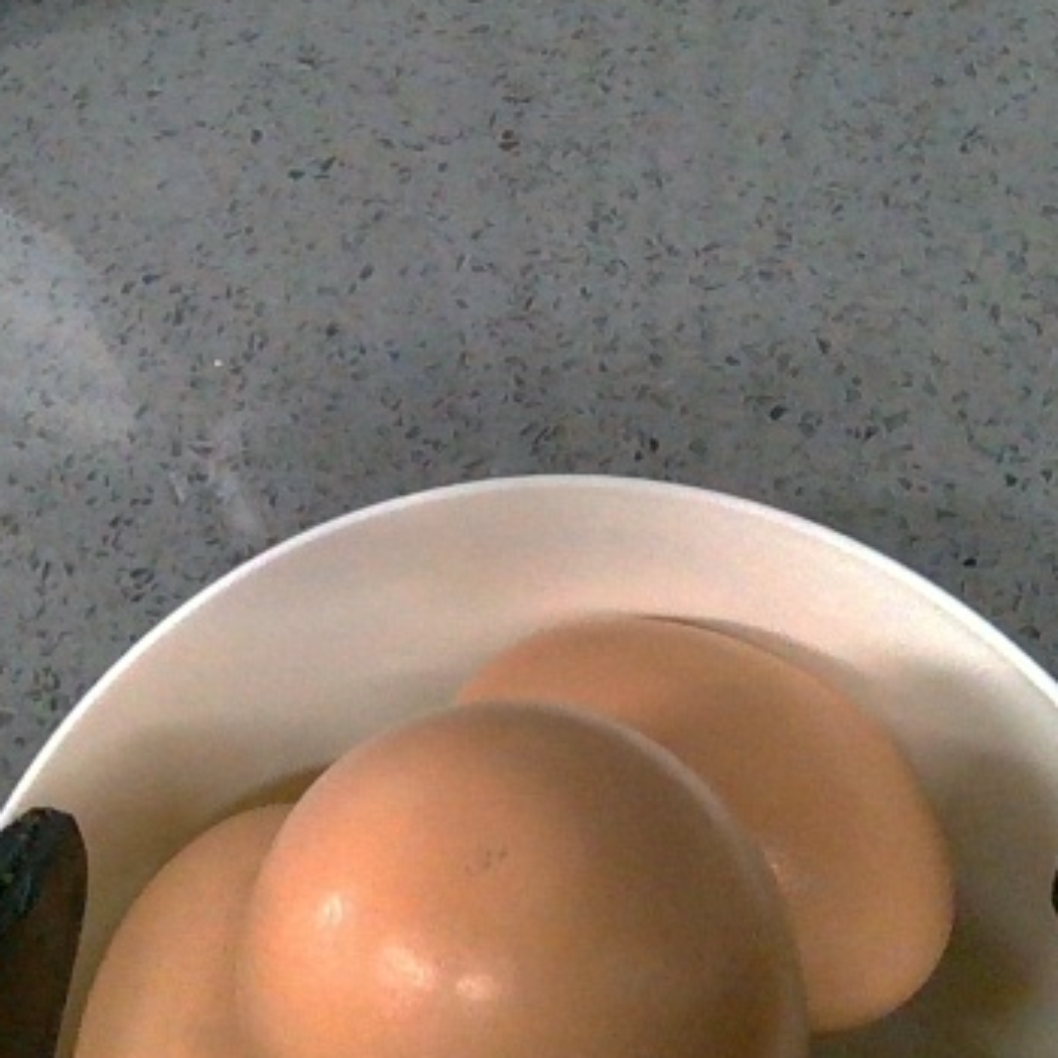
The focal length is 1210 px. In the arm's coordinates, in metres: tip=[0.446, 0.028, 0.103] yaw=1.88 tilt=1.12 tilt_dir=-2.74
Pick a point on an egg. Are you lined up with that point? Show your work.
Egg: pixel (524, 996)
Where the gripper would land if lowered straight down: (544, 844)
Error right in the image ≈ 0.000 m
Error up in the image ≈ -0.018 m
Image right, in the arm's axes = (cos(yaw), sin(yaw)) = (cos(1.88), sin(1.88)) = (-0.304, 0.953)
Image up, in the arm's axes = (-sin(yaw), cos(yaw)) = (-0.953, -0.304)
Move = error right * image right + error up * image up = 0.000 * (-0.304, 0.953) + (-0.018) * (-0.953, -0.304) = (0.017, 0.005) m
Target = tip + move = (0.446, 0.028) + (0.017, 0.005) = (0.463, 0.033) m
Length of the move = sqrt(0.017^2 + 0.005^2) = 0.018 m
Lined up (within 0.02 m)? 0.018 < 0.02, so yes
